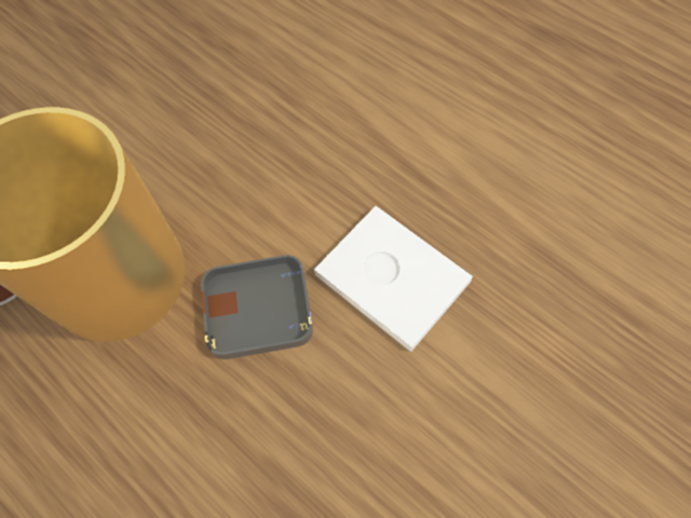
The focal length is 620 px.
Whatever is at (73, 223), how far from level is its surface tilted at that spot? 89 degrees
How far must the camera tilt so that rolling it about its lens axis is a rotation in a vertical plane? 65 degrees
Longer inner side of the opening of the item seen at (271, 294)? 0.062 m
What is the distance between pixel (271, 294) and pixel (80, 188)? 0.135 m
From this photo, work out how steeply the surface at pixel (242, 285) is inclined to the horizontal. 0 degrees
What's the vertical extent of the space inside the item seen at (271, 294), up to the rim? 0.009 m
